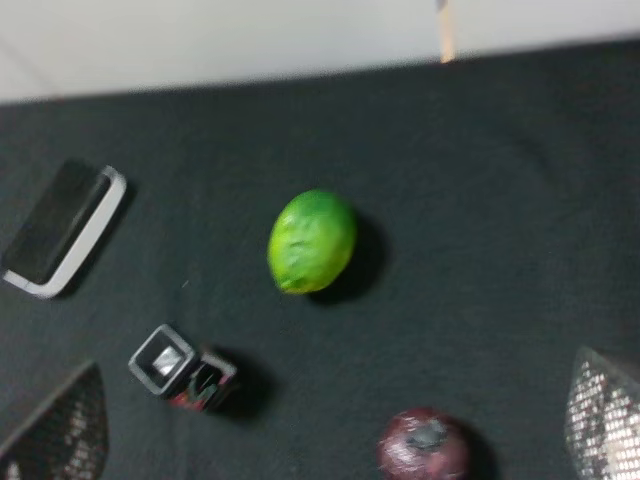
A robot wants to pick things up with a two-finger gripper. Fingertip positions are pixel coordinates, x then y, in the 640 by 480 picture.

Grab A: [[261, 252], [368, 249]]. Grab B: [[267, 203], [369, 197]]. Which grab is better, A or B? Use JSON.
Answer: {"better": "A", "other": "slips"}

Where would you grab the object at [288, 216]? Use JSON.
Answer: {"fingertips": [[266, 240], [364, 252]]}

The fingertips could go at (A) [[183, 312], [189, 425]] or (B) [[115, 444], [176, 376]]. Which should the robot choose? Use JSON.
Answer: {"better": "A", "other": "finger_hits_object"}

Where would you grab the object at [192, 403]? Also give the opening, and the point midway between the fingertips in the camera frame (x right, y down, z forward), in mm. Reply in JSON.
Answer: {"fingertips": [[157, 407], [213, 337]], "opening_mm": 63, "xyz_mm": [-97, 94, 445]}

